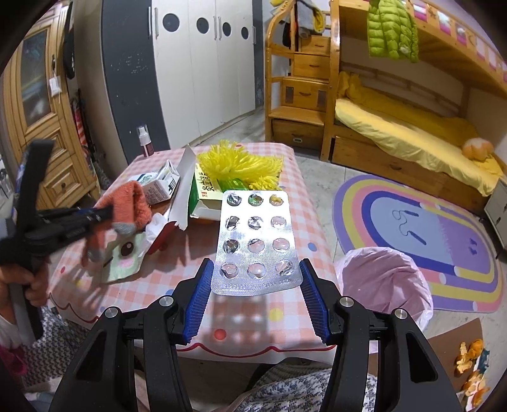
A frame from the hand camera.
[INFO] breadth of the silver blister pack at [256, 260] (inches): 2
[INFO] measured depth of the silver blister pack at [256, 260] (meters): 0.13
